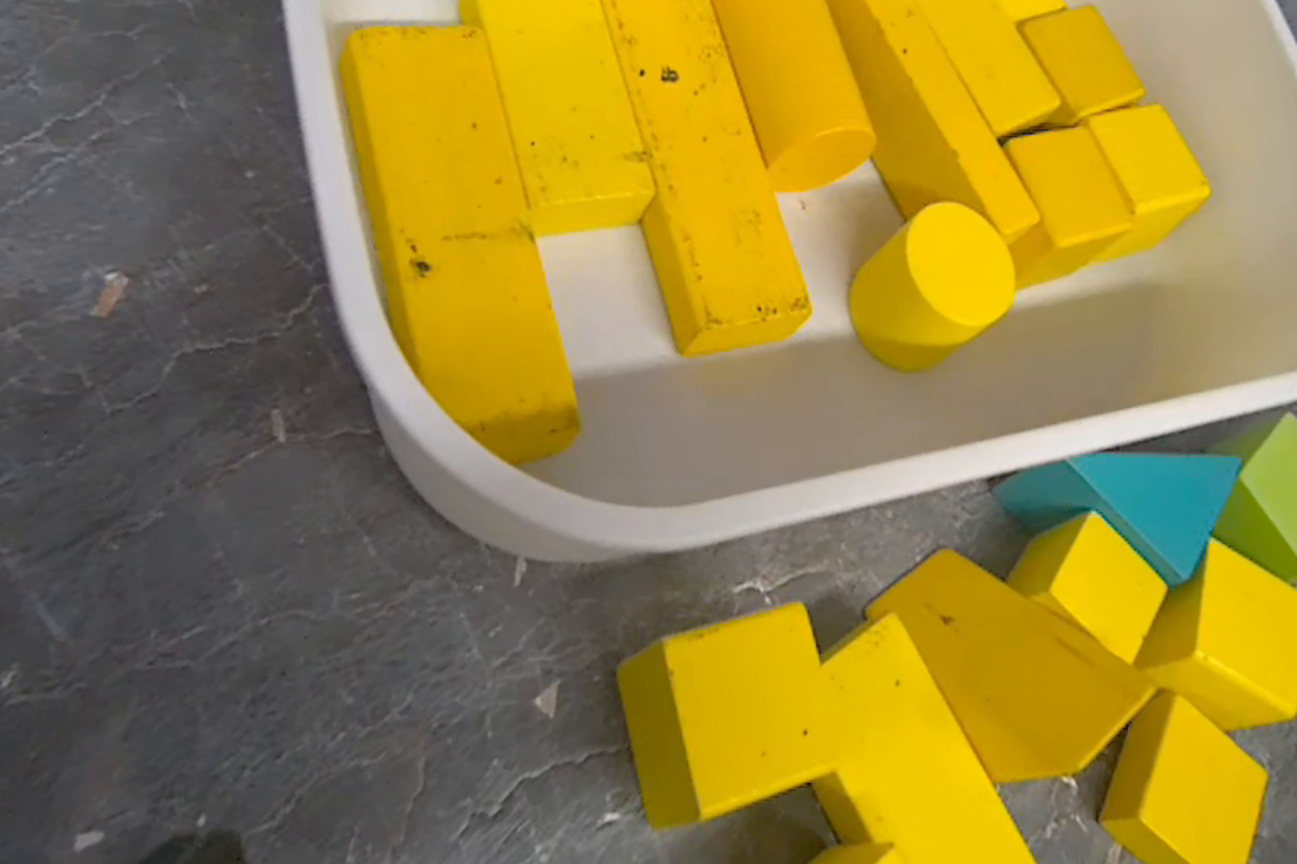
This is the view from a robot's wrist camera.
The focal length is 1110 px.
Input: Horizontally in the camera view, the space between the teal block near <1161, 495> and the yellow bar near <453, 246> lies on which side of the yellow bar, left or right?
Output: right
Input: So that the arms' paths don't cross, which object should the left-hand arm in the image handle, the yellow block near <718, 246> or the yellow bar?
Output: the yellow bar
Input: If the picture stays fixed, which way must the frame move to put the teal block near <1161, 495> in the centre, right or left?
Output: right
